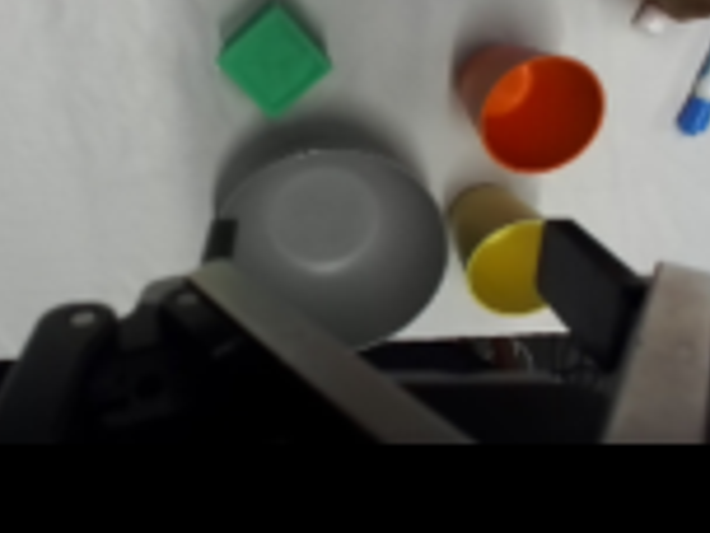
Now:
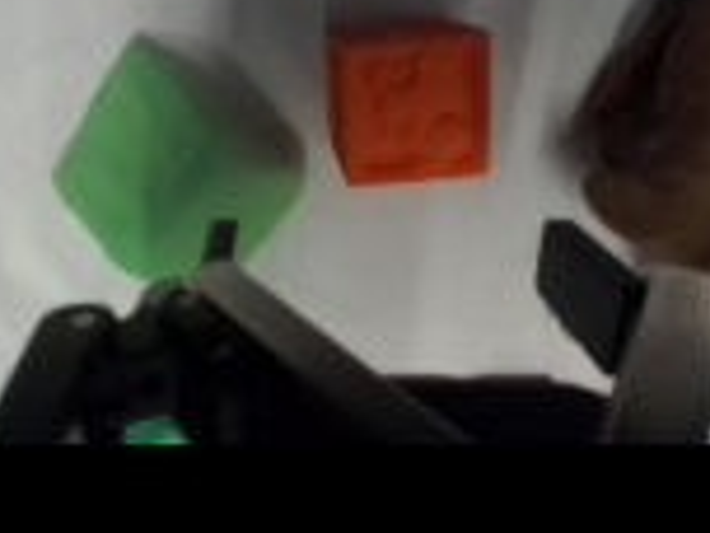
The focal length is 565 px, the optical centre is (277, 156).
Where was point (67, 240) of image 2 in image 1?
out of view
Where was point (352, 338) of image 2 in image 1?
out of view
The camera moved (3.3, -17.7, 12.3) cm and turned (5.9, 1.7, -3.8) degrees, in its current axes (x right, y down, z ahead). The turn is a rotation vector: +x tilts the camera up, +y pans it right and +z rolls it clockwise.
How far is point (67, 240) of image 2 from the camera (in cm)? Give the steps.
Match in image 1: out of view, so can't triangulate
Depth: about 27.8 cm
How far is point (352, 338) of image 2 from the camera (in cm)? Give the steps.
Match in image 1: out of view, so can't triangulate
Depth: about 29.7 cm
